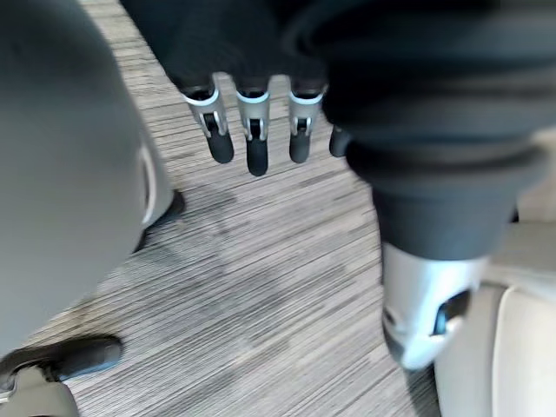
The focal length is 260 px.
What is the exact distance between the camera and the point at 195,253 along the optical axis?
1.806 ft

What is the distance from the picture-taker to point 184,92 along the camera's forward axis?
10.9cm

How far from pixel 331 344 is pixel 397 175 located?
71.1 cm

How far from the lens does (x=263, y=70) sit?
72 mm

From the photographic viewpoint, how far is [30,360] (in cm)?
42.7

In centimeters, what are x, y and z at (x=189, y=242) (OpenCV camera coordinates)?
(-20.0, 5.5, 54.6)

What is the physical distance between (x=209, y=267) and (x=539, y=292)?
24.43 inches

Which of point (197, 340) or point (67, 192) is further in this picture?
point (197, 340)

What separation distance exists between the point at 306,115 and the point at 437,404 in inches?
41.66

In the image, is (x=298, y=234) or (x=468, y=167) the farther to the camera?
(x=298, y=234)

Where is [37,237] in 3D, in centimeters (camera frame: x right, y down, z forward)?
(-10.6, 0.9, 11.2)

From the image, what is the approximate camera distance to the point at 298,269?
64.6 centimetres

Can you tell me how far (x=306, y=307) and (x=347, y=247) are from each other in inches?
7.45

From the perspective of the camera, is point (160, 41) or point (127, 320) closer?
point (160, 41)

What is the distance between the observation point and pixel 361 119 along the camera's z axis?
57mm

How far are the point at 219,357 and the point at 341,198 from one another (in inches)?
18.73

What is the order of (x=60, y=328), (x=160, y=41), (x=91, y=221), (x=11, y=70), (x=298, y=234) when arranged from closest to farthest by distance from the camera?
(x=160, y=41) → (x=11, y=70) → (x=91, y=221) → (x=60, y=328) → (x=298, y=234)

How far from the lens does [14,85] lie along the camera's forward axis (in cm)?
9.7

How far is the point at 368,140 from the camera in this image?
0.198 ft

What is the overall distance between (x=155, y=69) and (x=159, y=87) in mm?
37

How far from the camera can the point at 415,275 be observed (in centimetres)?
6.9

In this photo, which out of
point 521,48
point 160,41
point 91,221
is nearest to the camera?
point 521,48

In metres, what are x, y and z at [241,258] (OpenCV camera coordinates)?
(-0.101, 0.095, 0.590)
